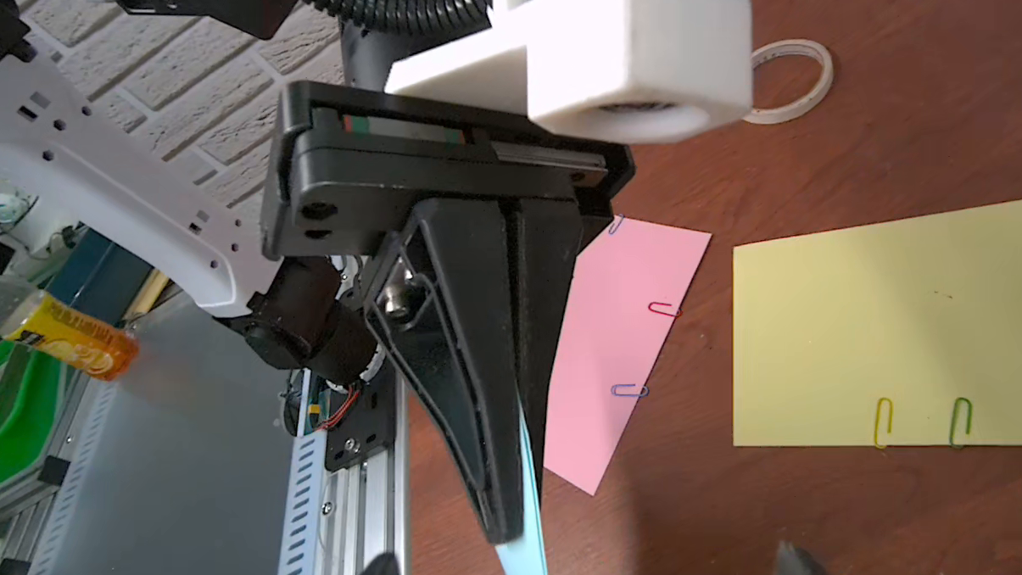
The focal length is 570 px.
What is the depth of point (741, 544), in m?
0.339
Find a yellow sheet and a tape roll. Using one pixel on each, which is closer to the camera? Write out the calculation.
Yellow sheet: at (919, 329), depth ~ 35.8 cm
Tape roll: at (795, 47), depth ~ 53.1 cm
Depths: 35.8 < 53.1
Closer to the camera: yellow sheet
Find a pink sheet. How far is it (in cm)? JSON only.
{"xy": [636, 265], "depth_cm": 48.4}
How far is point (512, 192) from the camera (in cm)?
16.1
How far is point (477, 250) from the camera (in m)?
0.154
